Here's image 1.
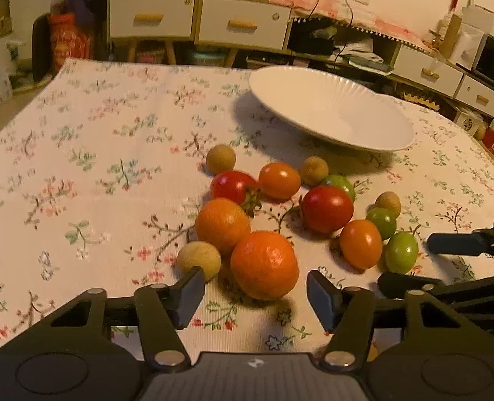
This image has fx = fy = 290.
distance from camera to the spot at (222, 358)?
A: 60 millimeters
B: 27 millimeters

A

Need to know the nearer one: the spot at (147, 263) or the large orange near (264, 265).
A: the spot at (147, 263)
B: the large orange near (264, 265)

B

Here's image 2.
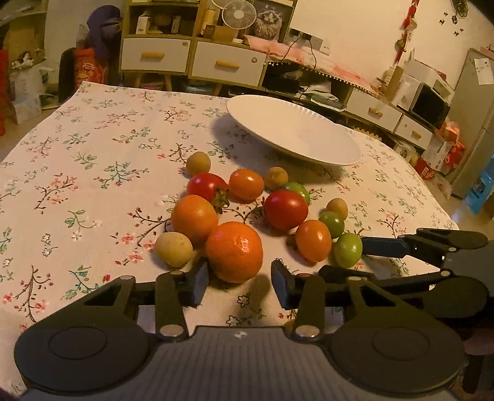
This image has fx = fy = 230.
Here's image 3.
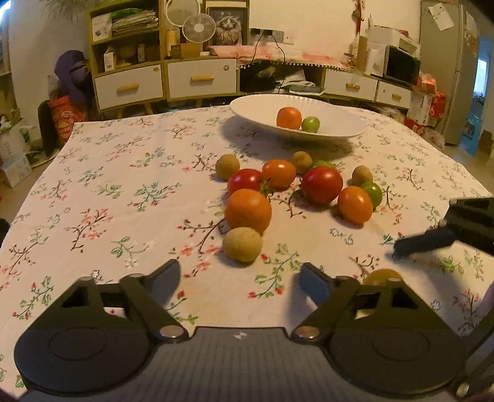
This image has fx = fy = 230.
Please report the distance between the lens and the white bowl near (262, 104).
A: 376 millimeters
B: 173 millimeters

A

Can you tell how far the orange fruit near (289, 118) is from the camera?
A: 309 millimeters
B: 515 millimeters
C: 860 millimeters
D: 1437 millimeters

A

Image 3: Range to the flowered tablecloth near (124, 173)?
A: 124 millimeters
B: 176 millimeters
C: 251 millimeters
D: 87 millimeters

C

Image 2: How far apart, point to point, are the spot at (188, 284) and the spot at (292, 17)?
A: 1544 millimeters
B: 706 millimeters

A

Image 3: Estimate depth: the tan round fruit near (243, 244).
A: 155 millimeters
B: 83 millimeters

A

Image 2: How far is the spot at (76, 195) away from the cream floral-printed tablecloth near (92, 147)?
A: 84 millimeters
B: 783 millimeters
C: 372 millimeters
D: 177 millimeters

A

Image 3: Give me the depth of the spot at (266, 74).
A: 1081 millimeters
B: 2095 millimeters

A

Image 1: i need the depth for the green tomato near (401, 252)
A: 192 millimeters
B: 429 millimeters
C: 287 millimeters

A

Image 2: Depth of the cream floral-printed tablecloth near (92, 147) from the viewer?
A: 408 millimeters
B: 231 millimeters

B

